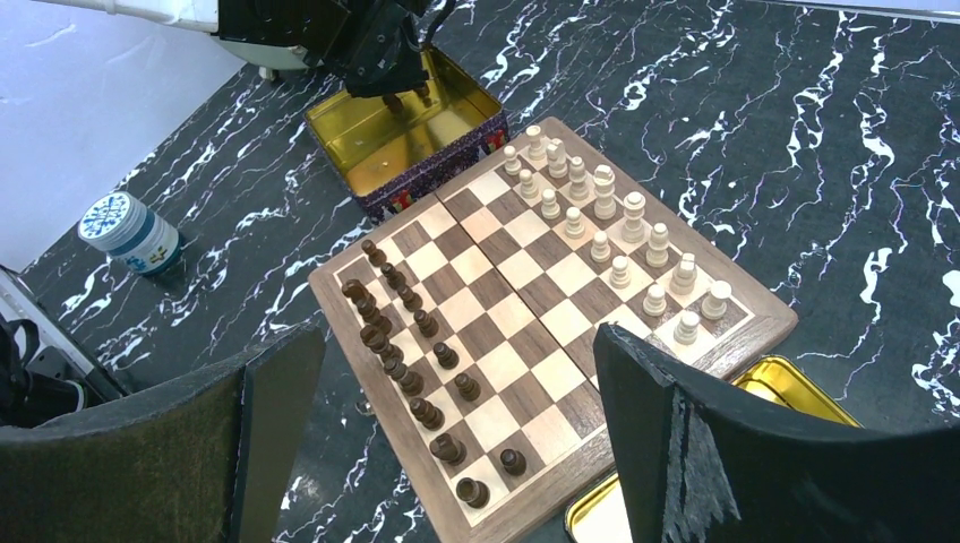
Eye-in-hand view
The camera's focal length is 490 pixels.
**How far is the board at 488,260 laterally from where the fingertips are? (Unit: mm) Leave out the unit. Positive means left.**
-17

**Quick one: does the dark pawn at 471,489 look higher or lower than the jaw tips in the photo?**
lower

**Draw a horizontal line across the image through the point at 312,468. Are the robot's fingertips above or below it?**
above

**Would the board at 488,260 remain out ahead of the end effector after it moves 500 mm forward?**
nope

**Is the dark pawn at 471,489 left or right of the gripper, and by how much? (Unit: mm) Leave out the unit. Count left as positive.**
-2

